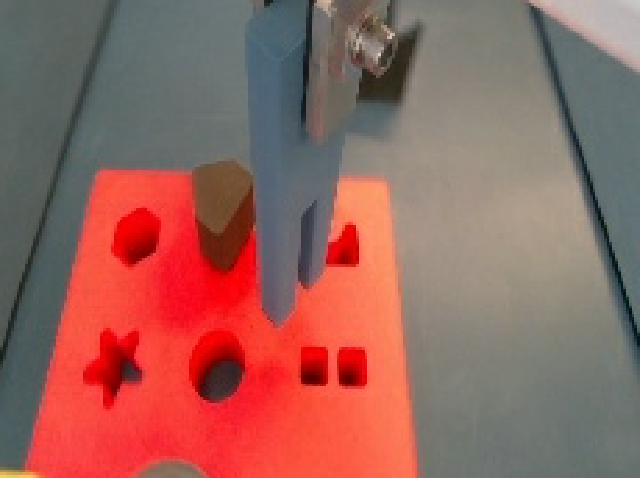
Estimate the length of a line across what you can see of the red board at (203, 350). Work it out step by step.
Physical size: about 22.9 cm
Opposite edges: (56, 345), (403, 359)
Apparent size = sqrt((403 - 56)^2 + (359 - 345)^2) = 347 px
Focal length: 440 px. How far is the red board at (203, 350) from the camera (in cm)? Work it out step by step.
Distance from the camera = focal length * physical size / apparent size = 440 * 22.9 / 347 = 29.0 cm
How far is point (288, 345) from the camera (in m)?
0.287
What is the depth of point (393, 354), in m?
0.285
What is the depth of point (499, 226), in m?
0.385
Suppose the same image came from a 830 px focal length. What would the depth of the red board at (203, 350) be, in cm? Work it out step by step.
Distance from the camera = focal length * physical size / apparent size = 830 * 22.9 / 347 = 54.8 cm
